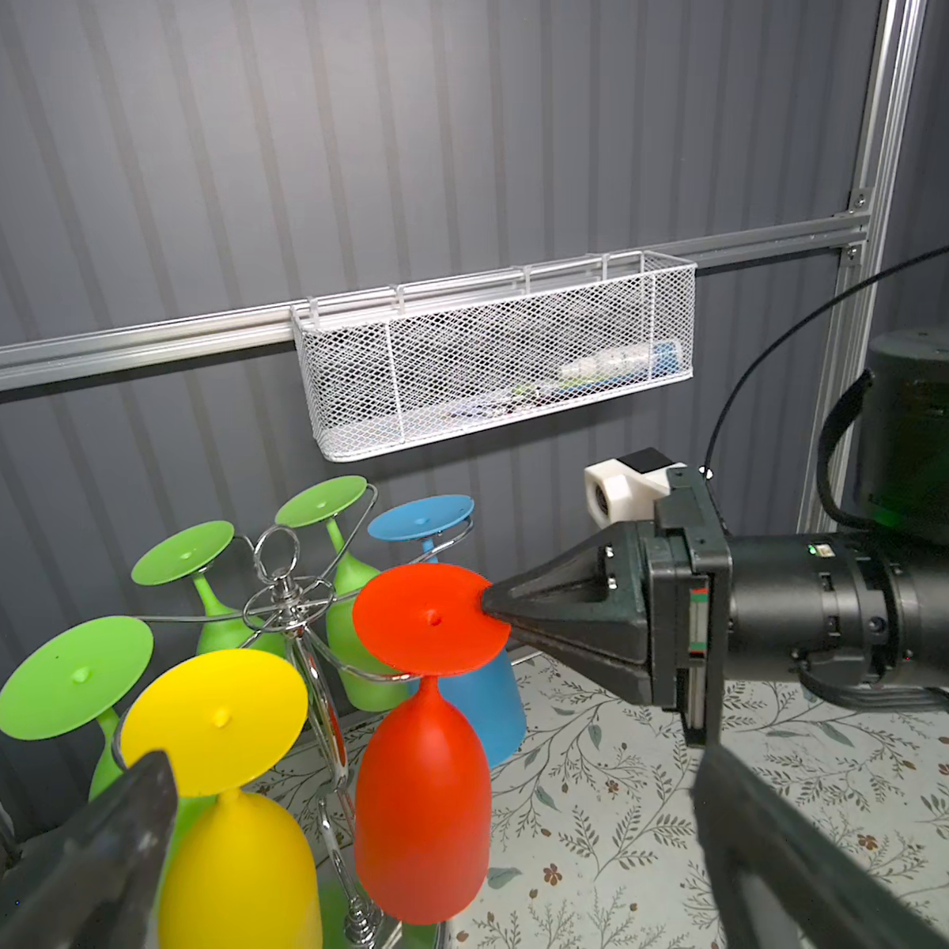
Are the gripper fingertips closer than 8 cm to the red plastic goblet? No.
